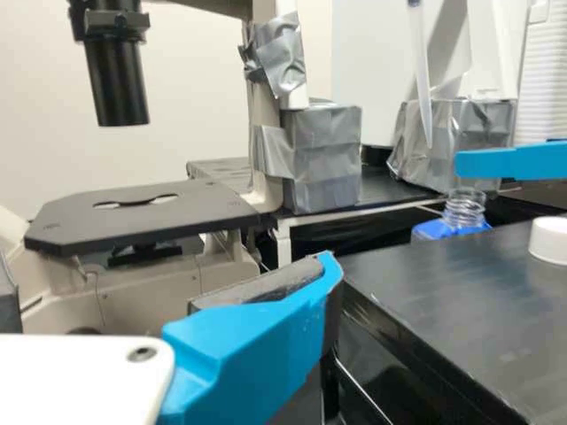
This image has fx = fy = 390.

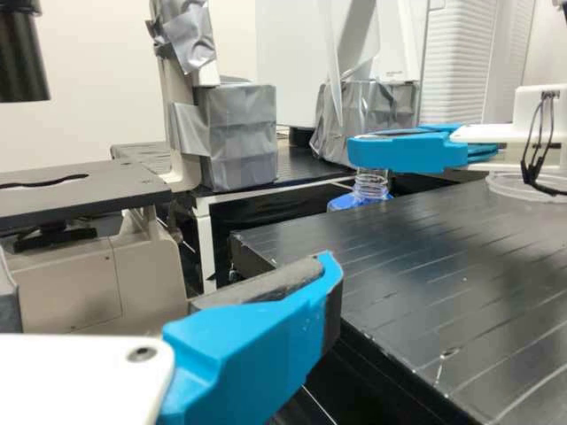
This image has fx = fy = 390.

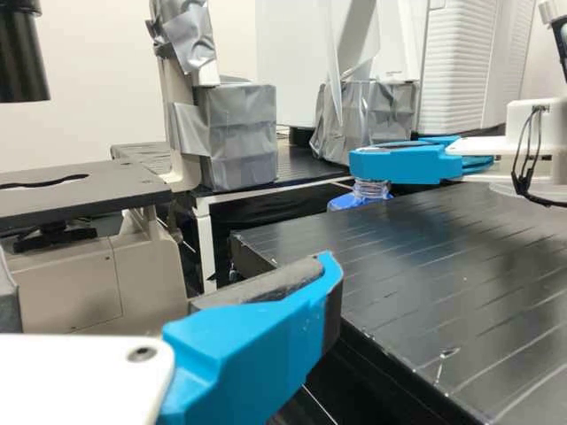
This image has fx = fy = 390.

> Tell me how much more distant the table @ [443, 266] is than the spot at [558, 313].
~5.2 cm
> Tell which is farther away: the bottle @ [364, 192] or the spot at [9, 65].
the bottle @ [364, 192]
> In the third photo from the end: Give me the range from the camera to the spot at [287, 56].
~36.1 cm
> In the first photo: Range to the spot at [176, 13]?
~101.9 cm
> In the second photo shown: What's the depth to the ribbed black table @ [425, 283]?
~22.9 cm
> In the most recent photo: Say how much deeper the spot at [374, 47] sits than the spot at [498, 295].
~34.1 cm
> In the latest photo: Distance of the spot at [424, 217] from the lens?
~33.8 cm
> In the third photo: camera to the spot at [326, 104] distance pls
~56.4 cm
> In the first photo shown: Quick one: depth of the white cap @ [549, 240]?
~28.7 cm
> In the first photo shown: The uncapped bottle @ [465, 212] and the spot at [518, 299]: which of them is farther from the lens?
the uncapped bottle @ [465, 212]
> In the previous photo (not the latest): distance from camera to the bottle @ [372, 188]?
~41.7 cm
